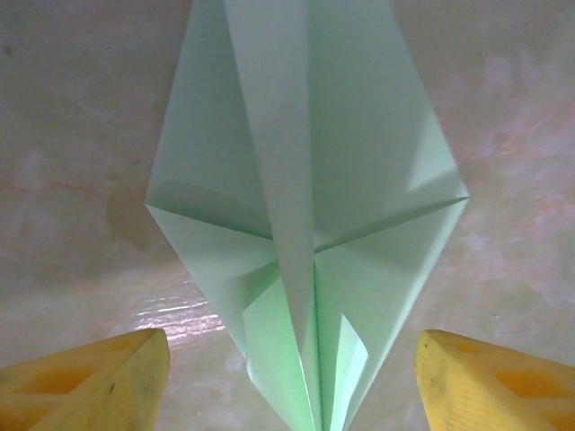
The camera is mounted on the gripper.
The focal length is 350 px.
Query: Can you tell how far pixel (8,146) is from the camera, in mm?
Result: 103
Query: Which one is closer to the lens, pixel (131,350) or pixel (423,316), in this image?
Result: pixel (131,350)
Query: Tell me which of pixel (451,308) and pixel (148,307) is more distant from the lens.
Result: pixel (451,308)
Query: What distance separates pixel (257,337) from the camera, in mm?
Result: 119
Query: Please report the distance between the lens and pixel (68,233). Answer in mm.
Result: 112
Query: What distance separates pixel (131,350) from pixel (451,308), in mm?
Result: 131
